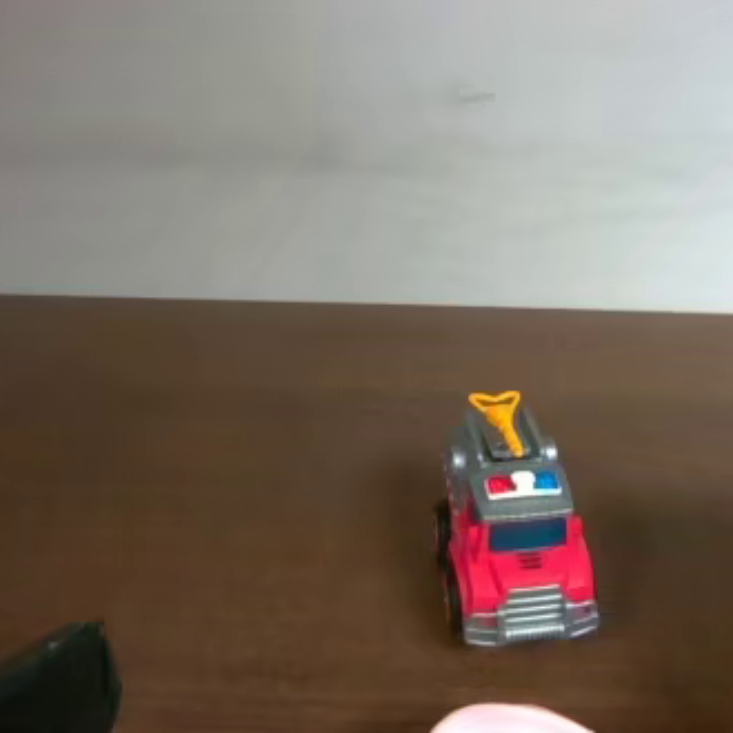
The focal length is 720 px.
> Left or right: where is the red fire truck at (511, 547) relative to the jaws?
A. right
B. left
A.
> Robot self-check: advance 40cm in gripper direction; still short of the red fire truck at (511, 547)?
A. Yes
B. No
B.
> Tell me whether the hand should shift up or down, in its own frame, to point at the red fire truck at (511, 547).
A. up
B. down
B.
